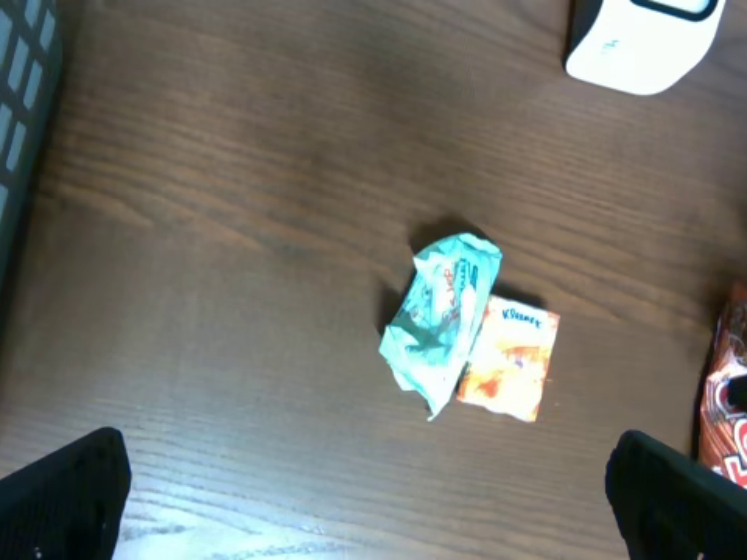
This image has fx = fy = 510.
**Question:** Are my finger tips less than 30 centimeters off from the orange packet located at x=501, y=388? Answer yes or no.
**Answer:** Yes

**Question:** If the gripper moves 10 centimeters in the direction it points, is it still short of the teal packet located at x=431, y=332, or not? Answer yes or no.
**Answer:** Yes

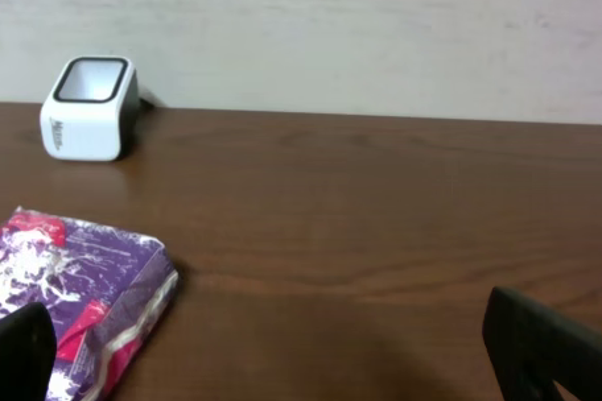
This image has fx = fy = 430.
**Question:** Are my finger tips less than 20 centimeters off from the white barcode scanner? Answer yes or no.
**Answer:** No

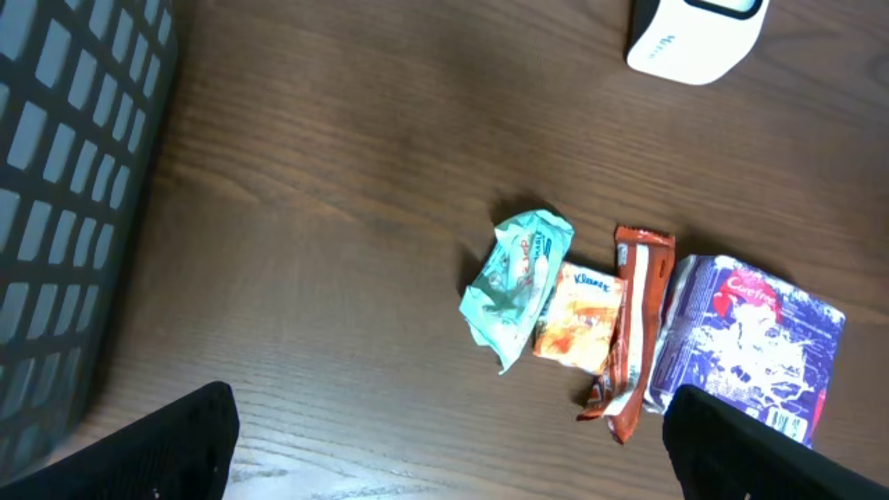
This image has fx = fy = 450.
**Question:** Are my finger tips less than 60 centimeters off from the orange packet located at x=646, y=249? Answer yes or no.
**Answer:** Yes

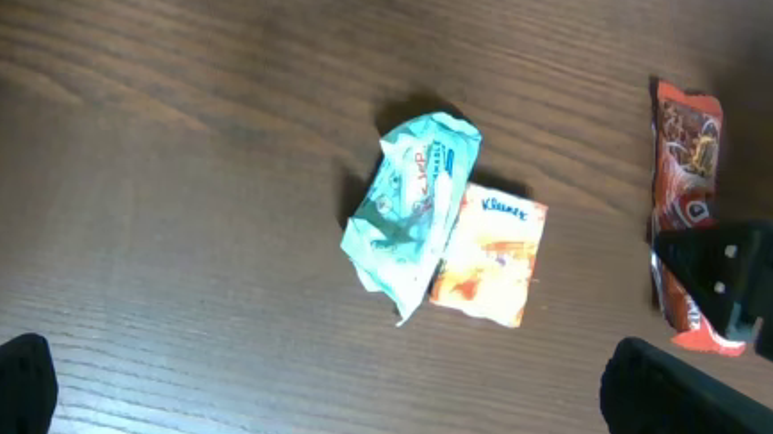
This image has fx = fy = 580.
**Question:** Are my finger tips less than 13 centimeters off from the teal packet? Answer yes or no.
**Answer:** No

